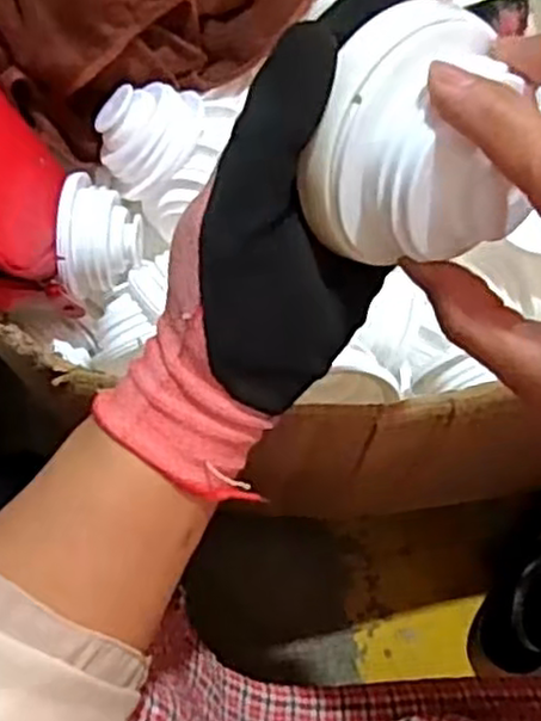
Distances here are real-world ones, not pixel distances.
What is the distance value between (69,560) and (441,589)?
0.58m

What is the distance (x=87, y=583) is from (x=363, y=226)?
0.15 metres

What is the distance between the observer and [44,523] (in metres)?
0.29

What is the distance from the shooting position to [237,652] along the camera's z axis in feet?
2.43

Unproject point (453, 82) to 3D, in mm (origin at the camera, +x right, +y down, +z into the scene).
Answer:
(49, -75, 236)

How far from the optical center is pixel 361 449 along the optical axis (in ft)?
1.52

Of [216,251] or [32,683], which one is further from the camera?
[32,683]

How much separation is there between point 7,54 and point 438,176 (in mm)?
330

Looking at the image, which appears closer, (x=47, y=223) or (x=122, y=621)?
(x=122, y=621)

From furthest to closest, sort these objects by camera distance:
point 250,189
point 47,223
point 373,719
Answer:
point 373,719, point 47,223, point 250,189

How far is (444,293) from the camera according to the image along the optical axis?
274 millimetres

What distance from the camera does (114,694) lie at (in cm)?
30.5

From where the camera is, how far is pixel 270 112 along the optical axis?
0.24 meters

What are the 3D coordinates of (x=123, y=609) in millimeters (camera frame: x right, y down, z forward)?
(-54, 91, 298)

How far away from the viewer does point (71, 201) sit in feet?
1.58

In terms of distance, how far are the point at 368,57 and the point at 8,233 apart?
24.9 centimetres

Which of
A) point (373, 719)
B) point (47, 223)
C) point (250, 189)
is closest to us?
point (250, 189)

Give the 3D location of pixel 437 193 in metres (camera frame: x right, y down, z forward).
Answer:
(0.049, -0.048, 0.252)

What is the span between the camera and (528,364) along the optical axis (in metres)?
0.26

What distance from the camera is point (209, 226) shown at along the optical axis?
250mm

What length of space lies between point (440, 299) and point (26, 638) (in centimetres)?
18.0

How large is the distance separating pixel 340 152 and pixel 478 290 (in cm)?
6.3

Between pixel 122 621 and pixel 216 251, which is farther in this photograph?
pixel 122 621
